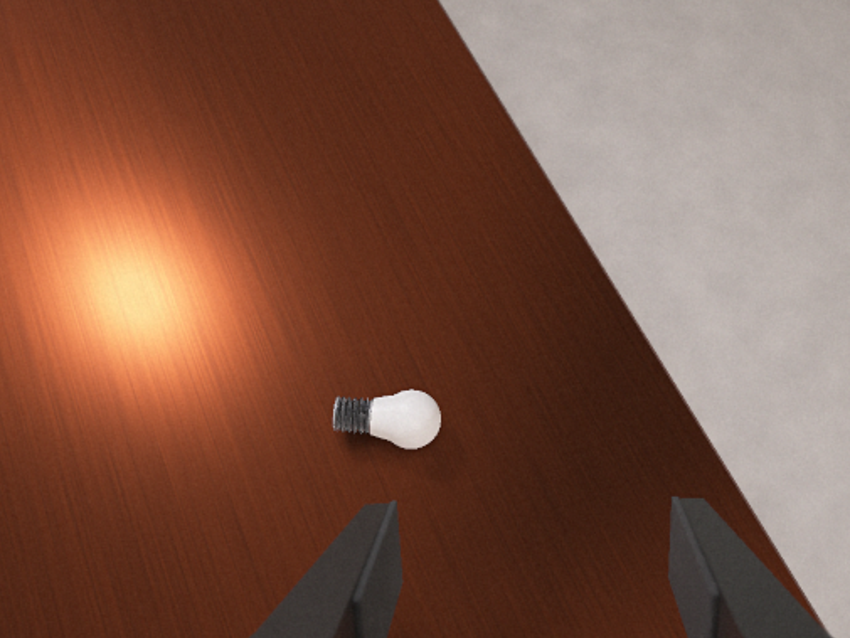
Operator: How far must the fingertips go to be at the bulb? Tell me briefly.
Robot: 4.3 inches from the fingertips.
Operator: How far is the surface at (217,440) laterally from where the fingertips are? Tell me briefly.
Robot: Maybe 4.1 inches to the left.
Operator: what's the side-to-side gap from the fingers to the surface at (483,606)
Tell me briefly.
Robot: For the surface at (483,606): 0.6 inches to the left.
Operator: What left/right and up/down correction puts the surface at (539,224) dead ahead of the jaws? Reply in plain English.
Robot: 0.1 inches to the right and 1.5 inches up in the gripper frame.
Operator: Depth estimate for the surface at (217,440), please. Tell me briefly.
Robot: Close to 9.4 inches.
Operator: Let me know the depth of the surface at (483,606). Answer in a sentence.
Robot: I'd estimate 8.9 inches.
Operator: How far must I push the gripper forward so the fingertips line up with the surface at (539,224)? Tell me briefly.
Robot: 7.0 inches along the approach axis.
